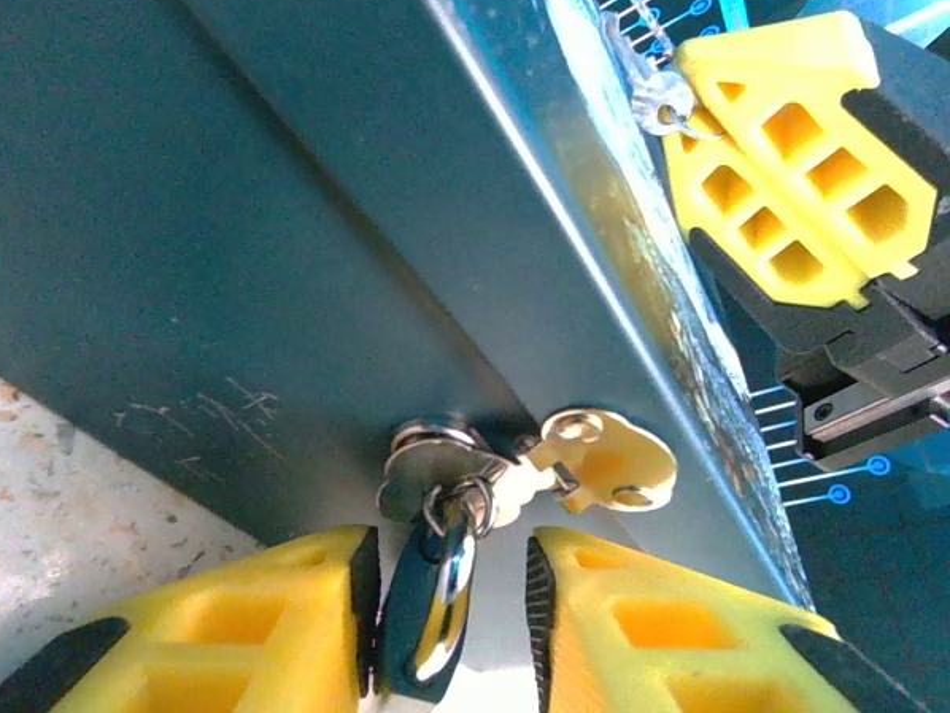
Q: If the camera may only move in a straight line, which of the key at pixel (660, 97) or the silver hasp at pixel (426, 456) is the shorter trip to bump?
(A) the key
(B) the silver hasp
A: B
Q: Is the list [the key at pixel (660, 97), the small dark bluish-grey padlock at pixel (407, 618)] already sorted by image x from largest to smallest, with x growing rightward?
(A) no
(B) yes
A: B
Q: When handing tools across in bottom-to-top image order, which of the silver hasp at pixel (426, 456) or the small dark bluish-grey padlock at pixel (407, 618) passes over first?
(A) the small dark bluish-grey padlock
(B) the silver hasp
A: A
Q: Of the statements the key at pixel (660, 97) is nearer or the small dark bluish-grey padlock at pixel (407, 618) is nearer, regarding closeness to the lens, which one is an error?
(A) the key is nearer
(B) the small dark bluish-grey padlock is nearer
A: A
Q: Which of the image's two halves, left or right, should you print if you want the key at pixel (660, 97) out of the print?
(A) right
(B) left
A: B
